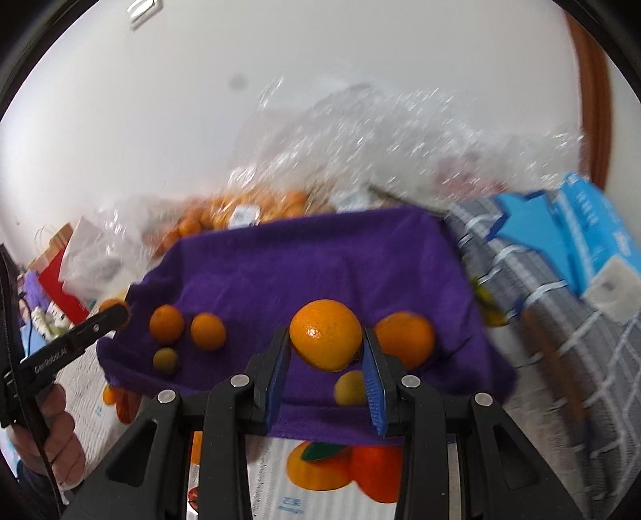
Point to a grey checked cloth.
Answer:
(561,320)

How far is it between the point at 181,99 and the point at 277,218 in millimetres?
321

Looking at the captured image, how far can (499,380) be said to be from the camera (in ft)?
0.409

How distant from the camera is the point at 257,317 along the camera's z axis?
22.0cm

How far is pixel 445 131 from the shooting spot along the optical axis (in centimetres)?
27.9

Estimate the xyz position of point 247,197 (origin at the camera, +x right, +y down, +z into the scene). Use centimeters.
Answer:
(-12.0, -11.4, 35.4)

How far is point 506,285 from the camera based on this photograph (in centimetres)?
15.1

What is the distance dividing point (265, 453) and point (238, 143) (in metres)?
0.429

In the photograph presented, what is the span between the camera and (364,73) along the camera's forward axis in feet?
0.894

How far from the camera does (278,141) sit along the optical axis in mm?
345

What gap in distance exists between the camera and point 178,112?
0.328 m

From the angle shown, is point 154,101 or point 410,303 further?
point 154,101

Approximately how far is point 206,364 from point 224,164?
1.156 ft

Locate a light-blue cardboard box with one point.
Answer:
(593, 240)

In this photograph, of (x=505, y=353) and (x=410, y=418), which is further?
(x=505, y=353)

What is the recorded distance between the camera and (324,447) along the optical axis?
0.130 m

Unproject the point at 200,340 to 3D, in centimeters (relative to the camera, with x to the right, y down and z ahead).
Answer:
(-10.6, 5.8, 18.6)

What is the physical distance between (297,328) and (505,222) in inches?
8.10

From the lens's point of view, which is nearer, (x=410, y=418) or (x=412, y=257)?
(x=410, y=418)
